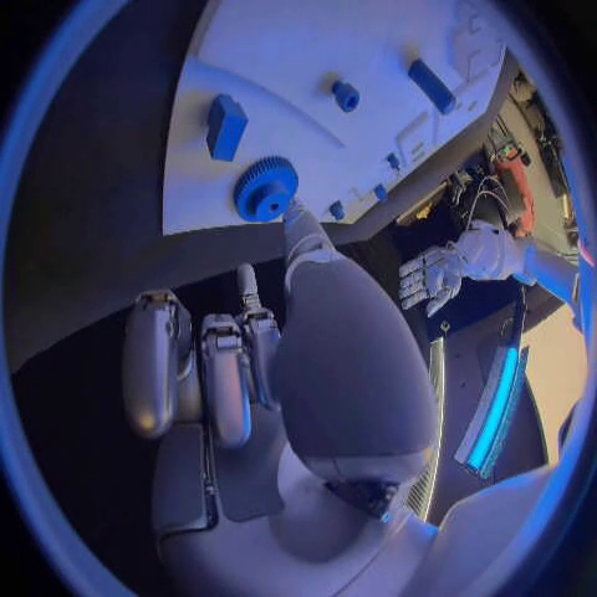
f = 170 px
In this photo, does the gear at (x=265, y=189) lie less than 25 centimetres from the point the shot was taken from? yep
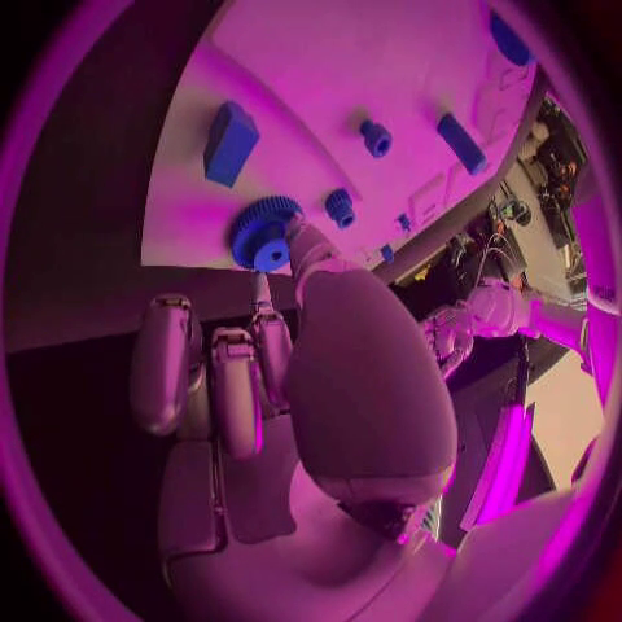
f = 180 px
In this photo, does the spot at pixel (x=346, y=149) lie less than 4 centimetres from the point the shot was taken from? nope
